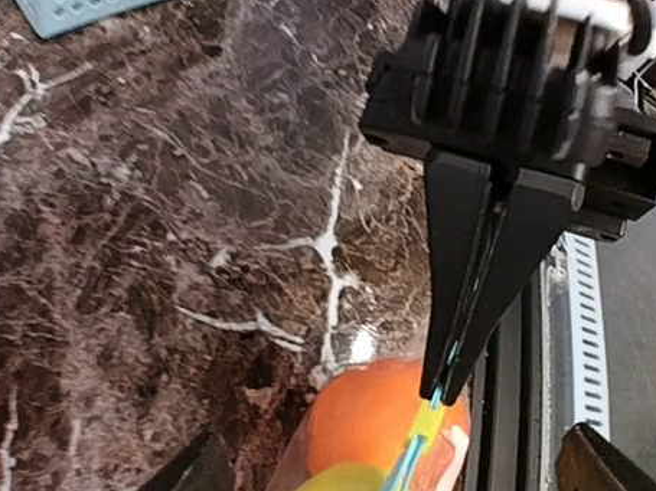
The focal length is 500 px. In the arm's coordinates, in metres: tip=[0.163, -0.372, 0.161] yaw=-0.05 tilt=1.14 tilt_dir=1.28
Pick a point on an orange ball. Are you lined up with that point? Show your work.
Orange ball: pixel (364, 412)
Spot straight below the gripper: (244, 487)
Gap right in the image ≈ 0.031 m
Gap up in the image ≈ 0.031 m
Image right, in the arm's axes = (cos(yaw), sin(yaw)) = (cos(-0.05), sin(-0.05)) = (0.999, -0.050)
Image up, in the arm's axes = (-sin(yaw), cos(yaw)) = (0.050, 0.999)
Move = gap right × image right + gap up × image up = 0.031 × (0.999, -0.050) + 0.031 × (0.050, 0.999) = (0.033, 0.029) m
Target = tip + move = (0.163, -0.372) + (0.033, 0.029) = (0.196, -0.343) m
Distance to move = √(0.033² + 0.029²) = 0.044 m
Lined up (within 0.02 m)? 0.044 ≥ 0.02, so no
